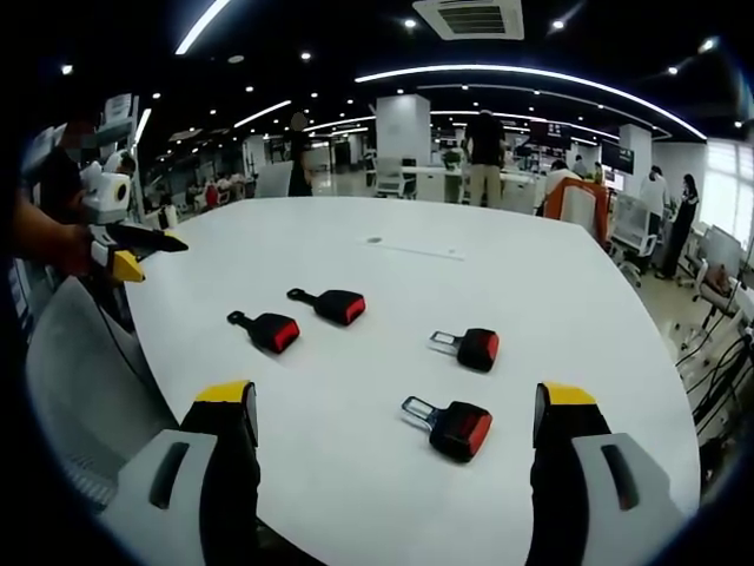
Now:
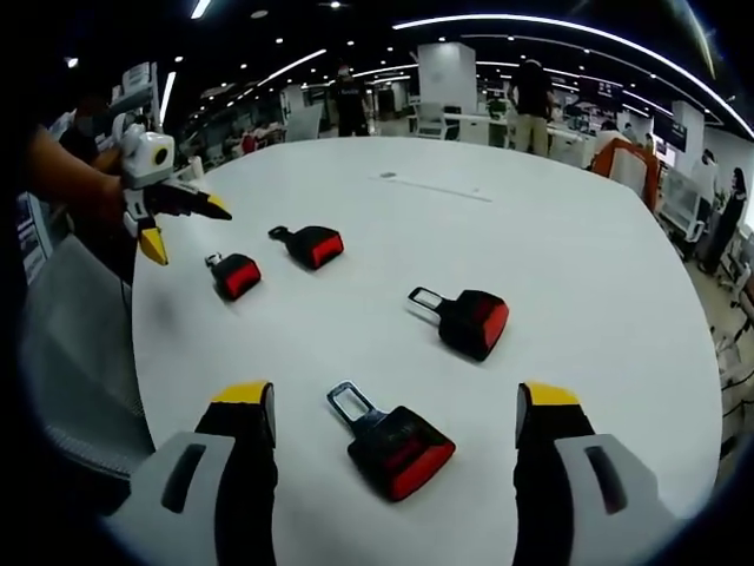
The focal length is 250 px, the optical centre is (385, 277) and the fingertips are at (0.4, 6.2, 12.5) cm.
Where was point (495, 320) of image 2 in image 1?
[492, 345]
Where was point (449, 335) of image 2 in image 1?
[465, 358]
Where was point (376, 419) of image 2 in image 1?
[439, 413]
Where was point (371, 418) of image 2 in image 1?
[436, 414]
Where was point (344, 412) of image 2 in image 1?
[417, 414]
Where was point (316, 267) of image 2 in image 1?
[347, 323]
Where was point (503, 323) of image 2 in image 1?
[497, 347]
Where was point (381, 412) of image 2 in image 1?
[441, 409]
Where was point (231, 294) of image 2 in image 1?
[277, 348]
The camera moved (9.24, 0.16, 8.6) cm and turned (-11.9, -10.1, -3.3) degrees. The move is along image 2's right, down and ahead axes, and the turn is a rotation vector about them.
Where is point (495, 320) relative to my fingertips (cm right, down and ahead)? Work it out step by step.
Same point in image 1: (492, 345)
Lens distortion: too large to triangulate
Depth: about 18.3 cm
Right of the camera: about 8.8 cm
Down from the camera: about 3.4 cm
From the fingertips = (right, down, depth) - fingertips = (8.8, 3.4, 18.3) - (0.4, 6.2, 12.5) = (8.4, -2.8, 5.8) cm
Between the fingers? no
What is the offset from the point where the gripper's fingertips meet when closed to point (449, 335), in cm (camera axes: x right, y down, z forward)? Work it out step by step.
Same point in image 1: (465, 358)
Lens distortion: too large to triangulate
Depth: about 19.5 cm
Right of the camera: about 5.3 cm
Down from the camera: about 4.8 cm
From the fingertips = (right, down, depth) - fingertips = (5.3, 4.8, 19.5) - (0.4, 6.2, 12.5) = (4.9, -1.4, 7.0) cm
Between the fingers? no
